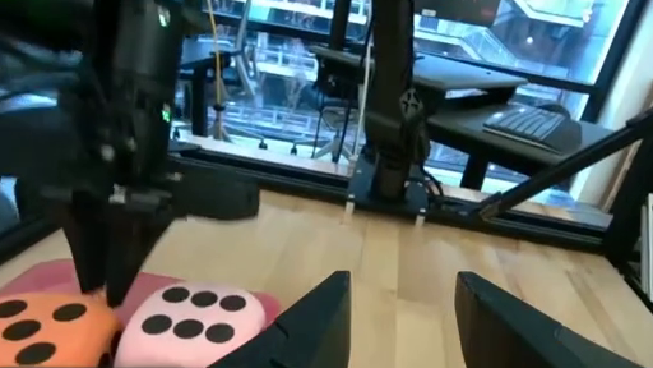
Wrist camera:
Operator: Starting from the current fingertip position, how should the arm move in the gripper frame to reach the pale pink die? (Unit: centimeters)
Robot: Left: 11.2 cm, down: 9.0 cm, forward: 11.7 cm.
